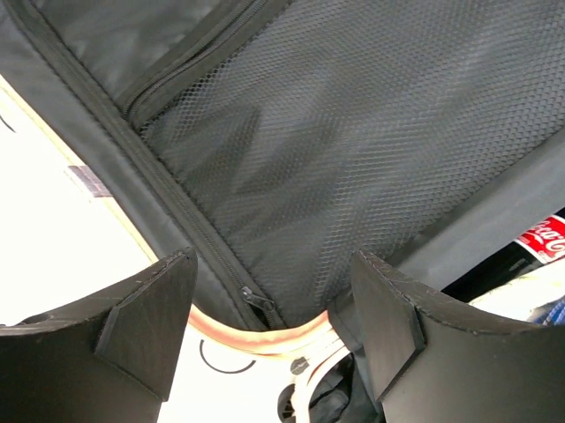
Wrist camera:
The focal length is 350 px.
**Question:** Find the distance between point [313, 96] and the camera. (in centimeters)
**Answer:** About 24.7 centimeters.

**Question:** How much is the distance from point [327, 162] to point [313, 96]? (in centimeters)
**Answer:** Best guess: 4.9 centimeters.

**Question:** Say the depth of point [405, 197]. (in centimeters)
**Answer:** Estimated at 22.5 centimeters.

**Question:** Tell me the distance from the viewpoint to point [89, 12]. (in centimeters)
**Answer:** Around 27.1 centimeters.

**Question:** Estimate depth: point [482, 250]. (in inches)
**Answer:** Approximately 8.0 inches.

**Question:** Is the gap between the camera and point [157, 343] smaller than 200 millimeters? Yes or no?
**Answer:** yes

